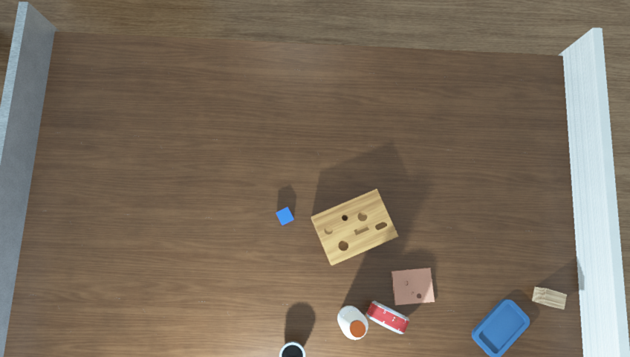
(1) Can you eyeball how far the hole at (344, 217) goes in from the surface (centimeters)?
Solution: 1.6
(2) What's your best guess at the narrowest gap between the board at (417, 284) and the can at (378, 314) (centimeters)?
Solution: 1.1
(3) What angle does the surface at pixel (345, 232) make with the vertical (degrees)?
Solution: 90
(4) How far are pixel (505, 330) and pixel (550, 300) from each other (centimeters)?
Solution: 11.3
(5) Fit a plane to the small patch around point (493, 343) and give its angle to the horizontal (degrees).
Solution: 1
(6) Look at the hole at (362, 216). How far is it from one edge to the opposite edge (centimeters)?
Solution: 2.1
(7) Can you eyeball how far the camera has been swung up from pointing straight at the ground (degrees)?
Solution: 10
